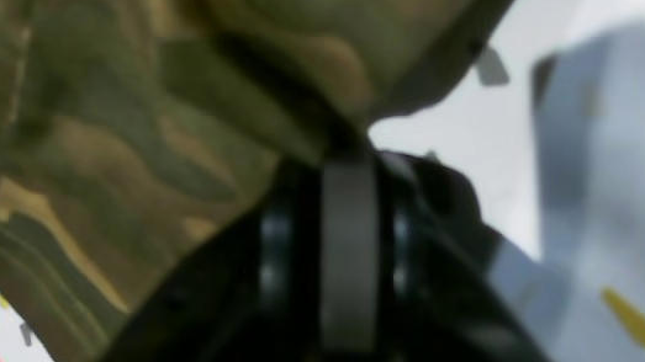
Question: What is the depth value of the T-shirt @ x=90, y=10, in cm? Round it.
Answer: 17 centimeters.

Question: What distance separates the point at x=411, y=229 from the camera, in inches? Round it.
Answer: 4 inches.

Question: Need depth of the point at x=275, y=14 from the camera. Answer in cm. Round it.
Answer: 12 centimeters.

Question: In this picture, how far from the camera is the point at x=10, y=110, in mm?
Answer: 197 millimeters.

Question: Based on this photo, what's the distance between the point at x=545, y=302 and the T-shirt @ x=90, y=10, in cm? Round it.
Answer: 13 centimeters.

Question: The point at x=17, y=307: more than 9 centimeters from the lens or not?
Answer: Yes.

